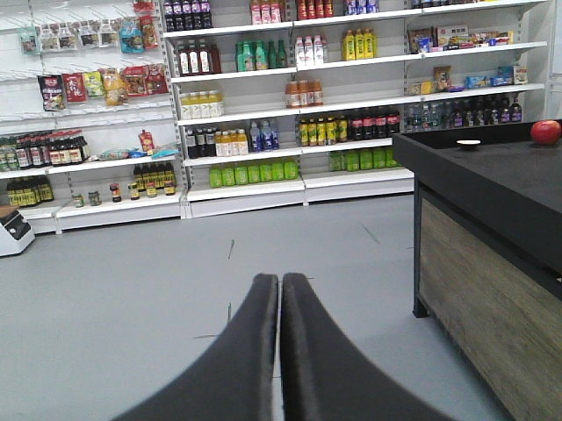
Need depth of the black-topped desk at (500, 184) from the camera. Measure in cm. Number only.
94.2
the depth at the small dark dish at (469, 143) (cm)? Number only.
155.7
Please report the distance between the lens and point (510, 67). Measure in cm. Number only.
342.9
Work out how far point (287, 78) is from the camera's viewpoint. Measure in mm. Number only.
3448
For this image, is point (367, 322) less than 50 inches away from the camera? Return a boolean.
False
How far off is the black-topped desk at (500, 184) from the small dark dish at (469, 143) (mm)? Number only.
668
